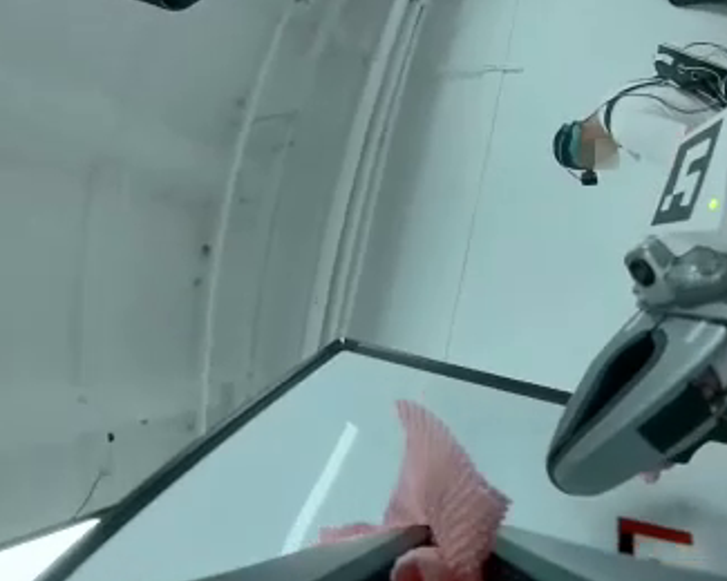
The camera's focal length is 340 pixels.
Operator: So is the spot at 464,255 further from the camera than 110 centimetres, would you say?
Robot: Yes.
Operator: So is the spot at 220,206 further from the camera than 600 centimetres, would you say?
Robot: No.
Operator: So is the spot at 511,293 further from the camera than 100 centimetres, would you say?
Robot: Yes.
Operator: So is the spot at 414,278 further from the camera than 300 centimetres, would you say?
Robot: No.
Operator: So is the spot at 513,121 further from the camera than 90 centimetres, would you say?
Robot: Yes.
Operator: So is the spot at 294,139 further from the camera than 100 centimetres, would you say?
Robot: Yes.
